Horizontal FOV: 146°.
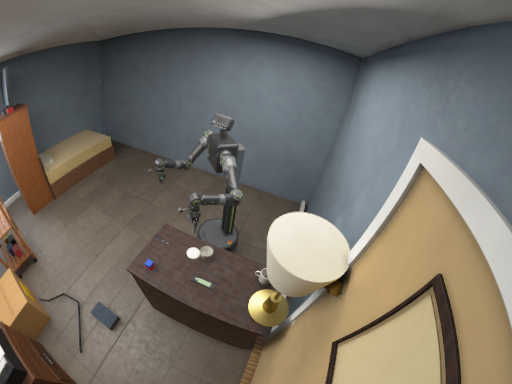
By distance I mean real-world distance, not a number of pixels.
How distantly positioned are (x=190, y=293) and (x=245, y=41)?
313.4 centimetres

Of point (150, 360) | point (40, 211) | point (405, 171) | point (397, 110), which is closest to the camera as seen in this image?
point (405, 171)

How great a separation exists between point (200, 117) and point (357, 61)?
2677mm

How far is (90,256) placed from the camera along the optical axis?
1.878 meters

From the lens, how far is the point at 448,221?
28.0cm

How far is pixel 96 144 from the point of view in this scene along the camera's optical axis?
303.8cm

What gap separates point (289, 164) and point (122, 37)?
4.394 metres

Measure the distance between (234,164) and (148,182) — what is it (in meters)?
2.532

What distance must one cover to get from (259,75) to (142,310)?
3.365m

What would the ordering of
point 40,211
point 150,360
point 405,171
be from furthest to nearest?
point 40,211, point 150,360, point 405,171

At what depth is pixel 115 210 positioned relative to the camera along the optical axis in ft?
8.472

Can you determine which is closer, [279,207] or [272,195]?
[279,207]

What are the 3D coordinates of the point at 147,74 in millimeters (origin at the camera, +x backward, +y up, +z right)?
(-3039, 2276, -2101)

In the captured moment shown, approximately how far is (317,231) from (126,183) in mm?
3481

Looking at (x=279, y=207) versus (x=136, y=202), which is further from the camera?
(x=279, y=207)

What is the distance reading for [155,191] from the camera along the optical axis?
3122 millimetres

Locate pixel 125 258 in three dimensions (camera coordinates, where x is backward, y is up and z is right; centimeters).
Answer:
(-204.2, -82.6, -162.2)

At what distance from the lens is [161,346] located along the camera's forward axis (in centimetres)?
138.7

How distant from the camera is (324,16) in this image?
993 mm

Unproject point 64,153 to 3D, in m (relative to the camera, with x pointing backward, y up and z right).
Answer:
(-2.586, 0.745, -3.705)

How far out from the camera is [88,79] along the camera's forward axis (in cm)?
299.6

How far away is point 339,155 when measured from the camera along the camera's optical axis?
7.458ft

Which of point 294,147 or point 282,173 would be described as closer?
point 294,147
